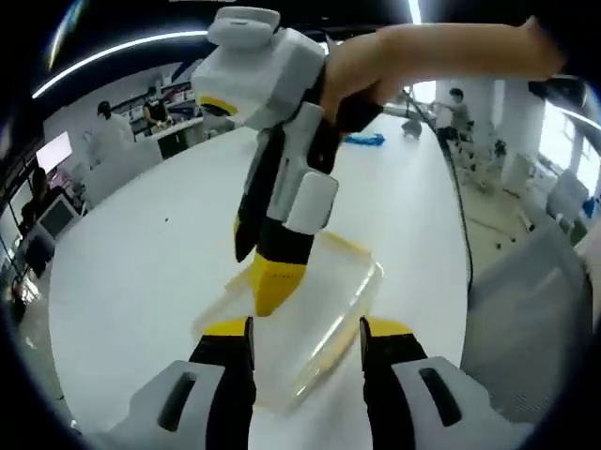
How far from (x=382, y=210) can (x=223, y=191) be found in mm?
376

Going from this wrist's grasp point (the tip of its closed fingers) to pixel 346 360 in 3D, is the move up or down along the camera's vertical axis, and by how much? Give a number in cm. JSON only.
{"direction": "down", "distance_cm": 9.5}

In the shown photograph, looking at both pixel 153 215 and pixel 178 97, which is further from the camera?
pixel 178 97

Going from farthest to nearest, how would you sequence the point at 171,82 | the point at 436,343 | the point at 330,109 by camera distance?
the point at 171,82, the point at 436,343, the point at 330,109

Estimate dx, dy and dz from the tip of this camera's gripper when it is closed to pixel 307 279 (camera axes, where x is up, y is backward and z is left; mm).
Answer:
(-23, -137, -4)

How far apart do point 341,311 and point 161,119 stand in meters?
4.376

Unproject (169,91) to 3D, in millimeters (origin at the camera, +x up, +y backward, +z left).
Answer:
(3218, -3102, 3297)

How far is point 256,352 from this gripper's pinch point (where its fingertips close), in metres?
0.120

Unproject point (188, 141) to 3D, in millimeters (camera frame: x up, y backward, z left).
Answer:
(1531, -2936, 2156)

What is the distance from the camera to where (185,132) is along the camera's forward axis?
2.817 meters

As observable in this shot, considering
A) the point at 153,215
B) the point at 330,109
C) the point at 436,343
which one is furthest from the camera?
the point at 153,215

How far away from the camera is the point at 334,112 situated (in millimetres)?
107

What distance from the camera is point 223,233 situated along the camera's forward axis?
0.339 metres

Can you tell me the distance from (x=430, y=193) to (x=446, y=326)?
0.350 m

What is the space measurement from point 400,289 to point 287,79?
0.264m

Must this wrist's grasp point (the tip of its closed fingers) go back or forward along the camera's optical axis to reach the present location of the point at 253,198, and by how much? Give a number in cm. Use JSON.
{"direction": "forward", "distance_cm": 3.8}

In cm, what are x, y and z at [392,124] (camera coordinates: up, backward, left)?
(70.6, -117.5, -59.8)

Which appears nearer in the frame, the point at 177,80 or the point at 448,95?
the point at 448,95

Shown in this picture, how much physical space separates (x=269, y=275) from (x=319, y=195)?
0.054 m

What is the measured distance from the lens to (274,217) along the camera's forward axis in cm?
10.6

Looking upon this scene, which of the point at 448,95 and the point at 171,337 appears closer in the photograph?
the point at 171,337

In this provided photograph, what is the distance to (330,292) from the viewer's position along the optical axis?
0.245 metres

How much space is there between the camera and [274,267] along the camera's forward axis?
112 millimetres

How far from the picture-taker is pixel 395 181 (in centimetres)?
47.7

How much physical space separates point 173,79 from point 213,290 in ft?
18.144

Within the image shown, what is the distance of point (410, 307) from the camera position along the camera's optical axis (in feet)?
0.708

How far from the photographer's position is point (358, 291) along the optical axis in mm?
244
